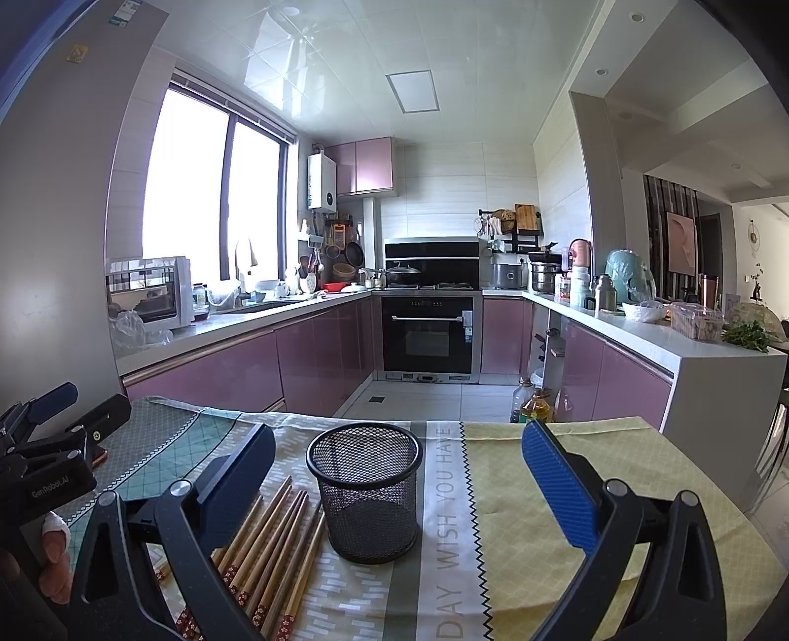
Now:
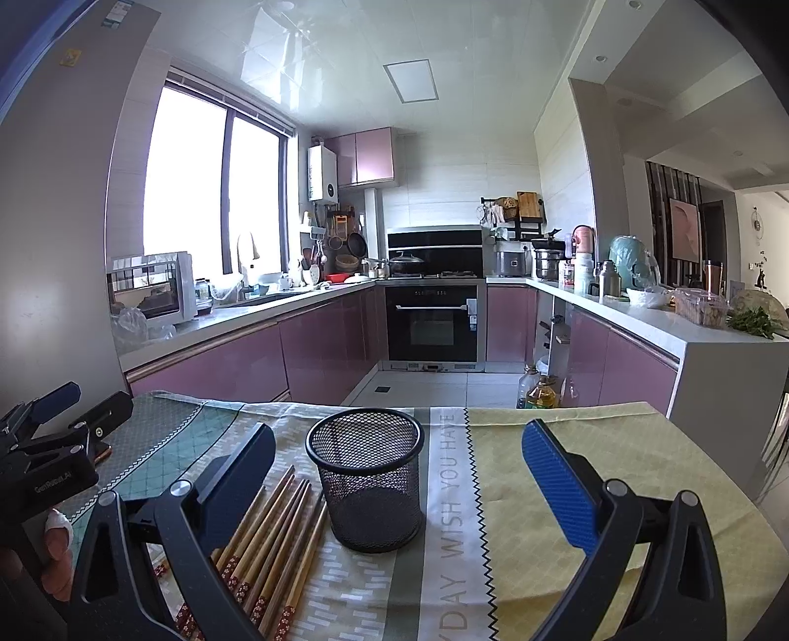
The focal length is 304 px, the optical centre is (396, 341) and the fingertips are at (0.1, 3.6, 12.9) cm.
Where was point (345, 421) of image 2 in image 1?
[344, 435]
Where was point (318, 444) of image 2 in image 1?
[318, 457]
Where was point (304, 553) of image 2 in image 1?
[303, 563]
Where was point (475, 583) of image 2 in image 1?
[470, 594]
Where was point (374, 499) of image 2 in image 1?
[372, 512]
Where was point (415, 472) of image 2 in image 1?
[413, 486]
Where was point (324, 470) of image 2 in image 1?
[323, 483]
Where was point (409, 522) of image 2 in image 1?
[405, 534]
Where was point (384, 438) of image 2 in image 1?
[382, 452]
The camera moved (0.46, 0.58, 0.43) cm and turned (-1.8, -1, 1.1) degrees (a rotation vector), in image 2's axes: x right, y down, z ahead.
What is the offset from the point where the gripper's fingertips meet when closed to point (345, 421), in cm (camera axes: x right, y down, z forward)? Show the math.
Same point in image 1: (344, 435)
Lens distortion: small
Corrected for the turn = (344, 435) rotated by (1.8, 1, -1.1) degrees = (352, 425)
Disparity in x = 352 - 345 = 7 px, too small to triangulate
Depth by eye: about 25.4 cm
Right of the camera: about -4.4 cm
Down from the camera: about 6.9 cm
From the fingertips = (right, down, depth) - fingertips = (-4.4, 6.9, 25.4) - (0.1, 3.6, 12.9) = (-4.5, 3.3, 12.5) cm
Is that point where the fingertips would close? no
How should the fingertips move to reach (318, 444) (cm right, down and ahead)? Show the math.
Same point in image 1: (318, 457)
Lens distortion: small
Corrected for the turn = (318, 457) rotated by (1.8, 1, -1.1) degrees = (327, 447)
Disparity in x = 327 - 318 = 9 px, too small to triangulate
Depth by eye: about 22.9 cm
Right of the camera: about -6.3 cm
Down from the camera: about 8.3 cm
From the fingertips = (right, down, depth) - fingertips = (-6.3, 8.3, 22.9) - (0.1, 3.6, 12.9) = (-6.4, 4.7, 10.0) cm
Is that point where the fingertips would close? no
